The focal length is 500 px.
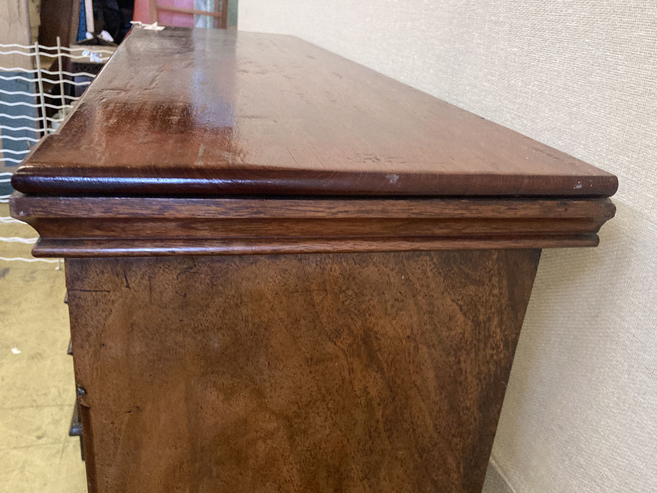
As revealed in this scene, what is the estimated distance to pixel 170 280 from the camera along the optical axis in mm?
373

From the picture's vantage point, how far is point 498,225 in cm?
39

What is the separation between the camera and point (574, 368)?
1.67ft

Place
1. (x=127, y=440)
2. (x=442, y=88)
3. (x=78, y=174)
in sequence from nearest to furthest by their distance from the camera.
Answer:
1. (x=78, y=174)
2. (x=127, y=440)
3. (x=442, y=88)

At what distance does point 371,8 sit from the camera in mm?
1050

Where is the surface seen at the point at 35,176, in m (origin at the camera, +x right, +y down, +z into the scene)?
(-0.17, -0.04, 0.29)

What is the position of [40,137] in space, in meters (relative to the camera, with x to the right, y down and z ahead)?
(-1.58, -0.60, 2.75)

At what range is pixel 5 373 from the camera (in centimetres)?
131

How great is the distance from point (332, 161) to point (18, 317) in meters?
1.57

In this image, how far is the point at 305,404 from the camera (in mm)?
451

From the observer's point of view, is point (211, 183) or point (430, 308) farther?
point (430, 308)

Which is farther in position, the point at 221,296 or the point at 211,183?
the point at 221,296

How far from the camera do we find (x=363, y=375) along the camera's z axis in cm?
45

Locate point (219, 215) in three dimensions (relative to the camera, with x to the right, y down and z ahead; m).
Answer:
(-0.07, -0.02, 0.32)

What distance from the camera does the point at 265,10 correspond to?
2.21 metres

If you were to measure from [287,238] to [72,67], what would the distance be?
3.51m

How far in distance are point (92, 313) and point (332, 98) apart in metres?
0.36

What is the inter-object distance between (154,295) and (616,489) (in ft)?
1.43

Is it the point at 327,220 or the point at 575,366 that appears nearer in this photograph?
the point at 327,220

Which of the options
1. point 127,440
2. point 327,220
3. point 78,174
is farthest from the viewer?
point 127,440

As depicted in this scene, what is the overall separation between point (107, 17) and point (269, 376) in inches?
167

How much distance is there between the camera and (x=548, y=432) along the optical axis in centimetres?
55

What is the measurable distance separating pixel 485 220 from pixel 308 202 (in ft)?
0.47
